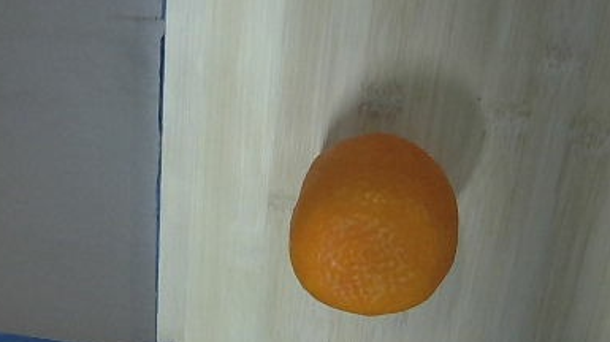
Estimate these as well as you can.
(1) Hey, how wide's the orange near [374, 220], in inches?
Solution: 2.4 inches
